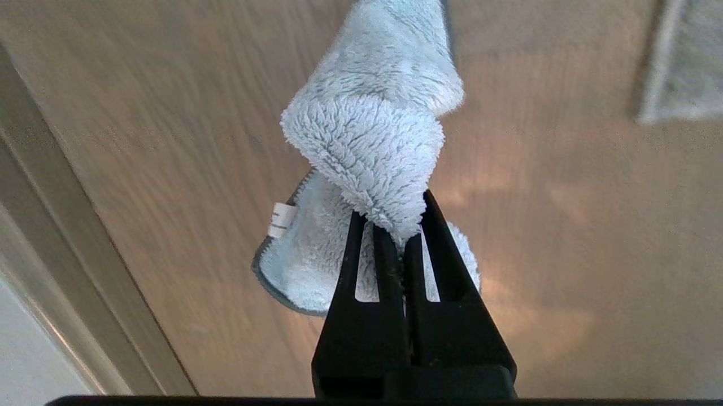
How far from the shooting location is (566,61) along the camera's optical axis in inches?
8.82

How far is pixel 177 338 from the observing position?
0.371 meters

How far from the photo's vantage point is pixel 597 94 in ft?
0.768

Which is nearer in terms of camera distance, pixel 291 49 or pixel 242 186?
pixel 291 49

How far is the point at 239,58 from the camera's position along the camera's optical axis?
0.755 ft

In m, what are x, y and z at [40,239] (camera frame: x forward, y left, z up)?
(0.254, 0.220, -0.021)

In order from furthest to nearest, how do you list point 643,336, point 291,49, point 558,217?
point 643,336 > point 558,217 > point 291,49

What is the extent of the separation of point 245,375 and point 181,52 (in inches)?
13.03

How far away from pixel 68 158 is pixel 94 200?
36 millimetres

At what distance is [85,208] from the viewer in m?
0.287

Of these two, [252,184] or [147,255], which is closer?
[252,184]

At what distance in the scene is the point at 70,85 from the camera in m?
0.243

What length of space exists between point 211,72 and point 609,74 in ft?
0.820

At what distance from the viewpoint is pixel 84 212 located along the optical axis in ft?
0.941

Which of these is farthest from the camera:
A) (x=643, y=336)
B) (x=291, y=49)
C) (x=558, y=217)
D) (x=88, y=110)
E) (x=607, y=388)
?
(x=607, y=388)

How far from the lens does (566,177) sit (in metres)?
0.267

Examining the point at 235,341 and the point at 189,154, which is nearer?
the point at 189,154

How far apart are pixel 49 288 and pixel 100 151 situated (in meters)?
0.103

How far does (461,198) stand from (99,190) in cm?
27.9

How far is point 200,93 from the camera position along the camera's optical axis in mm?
242

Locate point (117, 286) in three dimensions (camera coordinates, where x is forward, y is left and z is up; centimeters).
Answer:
(31.6, 20.8, -6.7)

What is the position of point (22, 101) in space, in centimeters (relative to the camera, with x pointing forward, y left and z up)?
(24.3, 22.2, 7.2)

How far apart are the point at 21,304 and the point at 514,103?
13.87 inches
